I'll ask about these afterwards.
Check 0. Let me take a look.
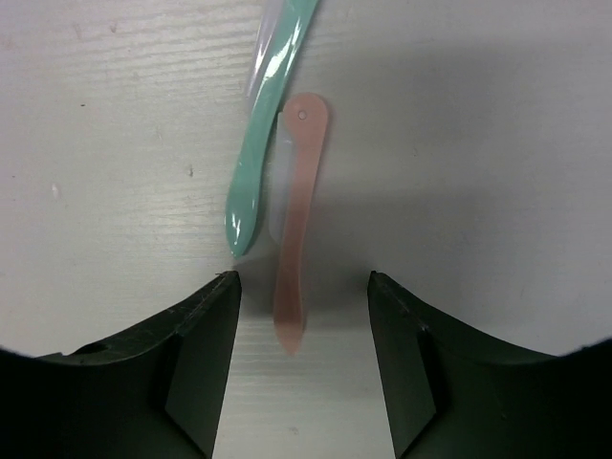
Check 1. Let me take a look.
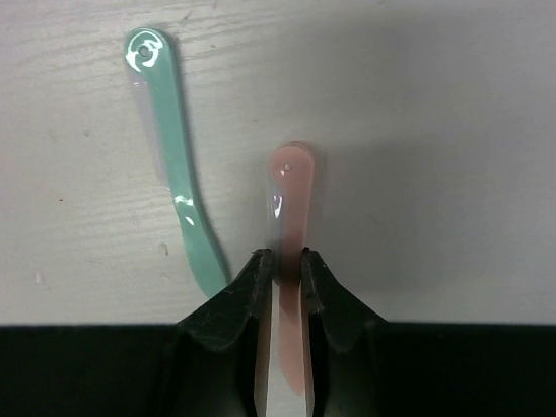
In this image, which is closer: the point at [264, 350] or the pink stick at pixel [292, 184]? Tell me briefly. Should be the point at [264, 350].
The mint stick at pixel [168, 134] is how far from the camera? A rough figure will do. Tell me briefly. I'd say 0.14 m.
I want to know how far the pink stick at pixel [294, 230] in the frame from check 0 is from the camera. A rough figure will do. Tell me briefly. That's 0.14 m.
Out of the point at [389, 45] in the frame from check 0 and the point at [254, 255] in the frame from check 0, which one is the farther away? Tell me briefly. The point at [254, 255] in the frame from check 0, it's more distant.
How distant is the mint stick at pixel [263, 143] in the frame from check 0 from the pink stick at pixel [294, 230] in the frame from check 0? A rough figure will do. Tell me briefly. The distance is about 0.03 m.
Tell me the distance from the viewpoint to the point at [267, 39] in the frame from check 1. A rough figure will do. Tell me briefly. Looks like 0.13 m.
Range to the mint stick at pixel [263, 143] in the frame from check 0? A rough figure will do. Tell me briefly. 0.13 m or so.
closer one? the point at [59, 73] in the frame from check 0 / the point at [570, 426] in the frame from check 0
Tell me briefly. The point at [570, 426] in the frame from check 0 is in front.
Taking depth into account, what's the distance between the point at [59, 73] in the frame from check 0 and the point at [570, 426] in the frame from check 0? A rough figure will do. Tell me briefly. Best guess: 0.16 m.
